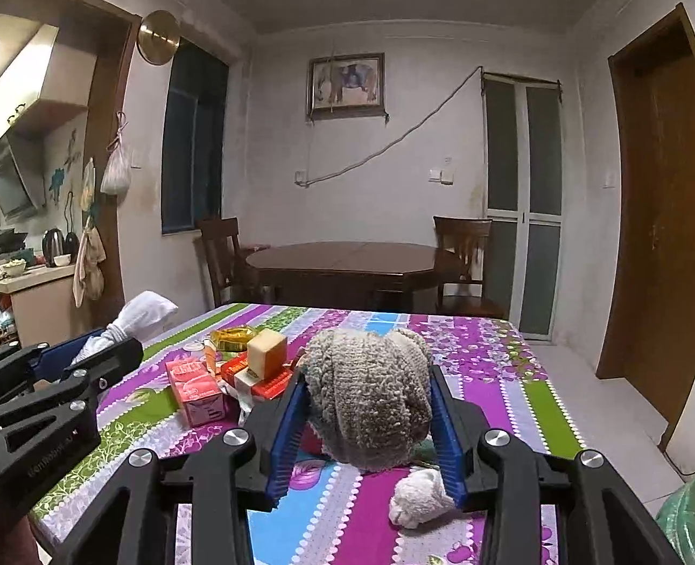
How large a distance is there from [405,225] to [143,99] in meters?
1.921

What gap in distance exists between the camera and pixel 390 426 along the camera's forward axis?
0.095 m

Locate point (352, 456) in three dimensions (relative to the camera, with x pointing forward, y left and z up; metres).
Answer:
(0.099, -0.001, -0.057)

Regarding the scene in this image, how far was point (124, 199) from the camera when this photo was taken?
134.4 cm

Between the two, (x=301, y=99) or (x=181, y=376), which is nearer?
(x=181, y=376)

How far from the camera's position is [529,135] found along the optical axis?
2.072 metres

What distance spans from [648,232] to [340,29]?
2.698 metres

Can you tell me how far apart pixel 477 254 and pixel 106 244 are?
2325 mm

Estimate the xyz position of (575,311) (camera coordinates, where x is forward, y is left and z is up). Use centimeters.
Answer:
(215.1, -178.6, -22.2)

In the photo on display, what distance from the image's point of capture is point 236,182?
97.56 inches

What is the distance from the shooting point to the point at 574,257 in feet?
6.923

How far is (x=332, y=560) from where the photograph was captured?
0.178 metres

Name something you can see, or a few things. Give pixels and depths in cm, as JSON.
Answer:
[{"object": "pink carton", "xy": [196, 391], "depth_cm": 35.5}, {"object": "white crumpled wad", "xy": [419, 501], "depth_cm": 20.3}, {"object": "grey-beige knitted wad", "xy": [370, 396], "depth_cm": 9.7}]

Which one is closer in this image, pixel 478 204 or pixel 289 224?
pixel 478 204

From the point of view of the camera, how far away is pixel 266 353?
1.126ft

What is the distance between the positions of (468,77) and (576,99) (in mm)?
927

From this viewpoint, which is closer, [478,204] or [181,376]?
[181,376]

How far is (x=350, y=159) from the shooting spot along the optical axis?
2.336 metres
